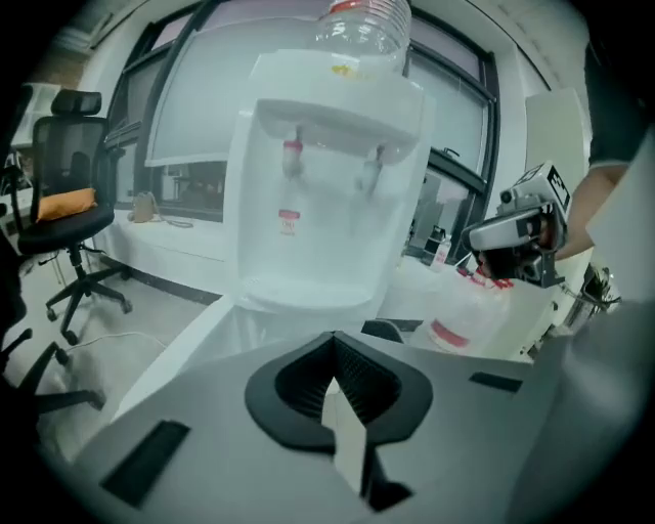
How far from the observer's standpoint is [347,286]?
289mm

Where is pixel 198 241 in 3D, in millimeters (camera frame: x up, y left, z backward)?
(92, 632, -611)

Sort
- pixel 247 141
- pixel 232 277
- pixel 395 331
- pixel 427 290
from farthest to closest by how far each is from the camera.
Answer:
pixel 427 290 → pixel 395 331 → pixel 232 277 → pixel 247 141

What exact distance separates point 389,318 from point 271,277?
714 mm

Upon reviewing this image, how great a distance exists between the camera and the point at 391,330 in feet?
1.877

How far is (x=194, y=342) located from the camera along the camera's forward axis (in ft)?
0.551

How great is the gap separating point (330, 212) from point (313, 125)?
128mm

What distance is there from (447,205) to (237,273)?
4.396 ft

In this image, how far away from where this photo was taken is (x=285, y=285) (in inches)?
10.55

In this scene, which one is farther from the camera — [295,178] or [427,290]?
[427,290]

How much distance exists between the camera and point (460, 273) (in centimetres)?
51.8

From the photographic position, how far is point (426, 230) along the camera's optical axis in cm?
105.1

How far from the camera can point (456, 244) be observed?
1030mm

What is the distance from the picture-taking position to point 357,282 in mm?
288

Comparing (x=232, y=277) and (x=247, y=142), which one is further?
(x=232, y=277)

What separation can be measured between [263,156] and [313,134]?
0.255 ft

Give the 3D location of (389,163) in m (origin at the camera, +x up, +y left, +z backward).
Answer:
(0.149, -0.092, -0.207)

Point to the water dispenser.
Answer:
[329, 184]
